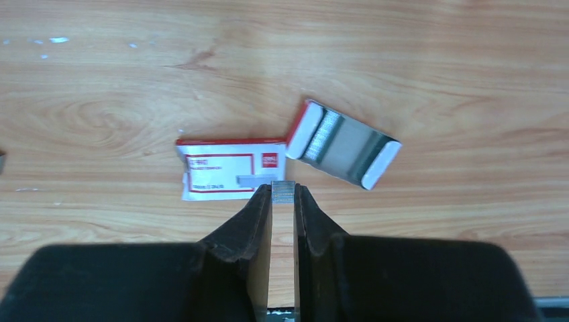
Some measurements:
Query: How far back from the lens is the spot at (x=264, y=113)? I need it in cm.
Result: ~18.2 cm
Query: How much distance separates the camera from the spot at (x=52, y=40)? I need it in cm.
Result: ~15.5 cm
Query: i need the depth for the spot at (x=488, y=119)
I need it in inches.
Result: ~7.7 in
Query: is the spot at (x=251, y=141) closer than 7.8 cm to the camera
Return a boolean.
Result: false
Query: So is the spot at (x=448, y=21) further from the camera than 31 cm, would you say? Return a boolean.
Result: false
